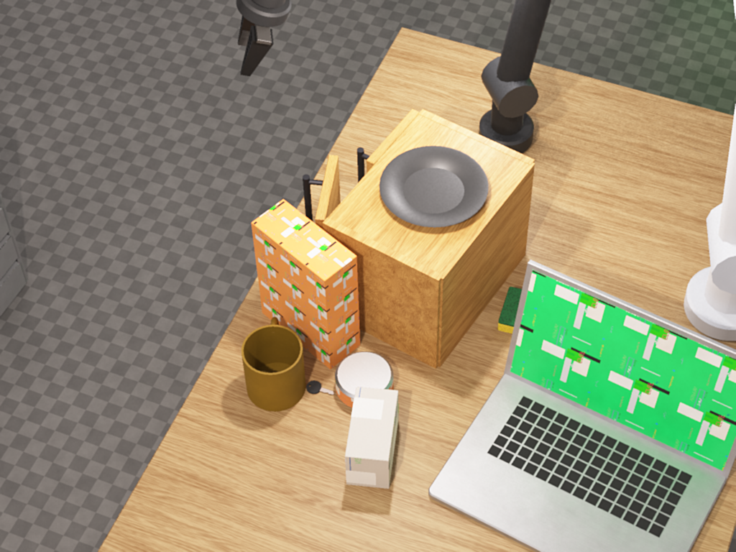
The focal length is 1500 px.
**If I'm looking through this camera, how far away is the box near 307,282 (m)? Tell me briefly.**
Roughly 2.10 metres.

**Say which is more distant from the camera: the spot at pixel 666,301 or the spot at pixel 681,336. Tell me briefly.**
Looks like the spot at pixel 666,301.

**How much distance separates the camera from the laptop near 597,428 (m)? Tell me briefly.**
2.13 metres from the camera.

**Depth order question: does the key near 317,388 come after the spot at pixel 105,440 going away from the camera? Reply YES or NO.**
NO

**i need the depth for the spot at pixel 221,148
I need it in m. Tell me briefly.**
Estimated at 3.69 metres.

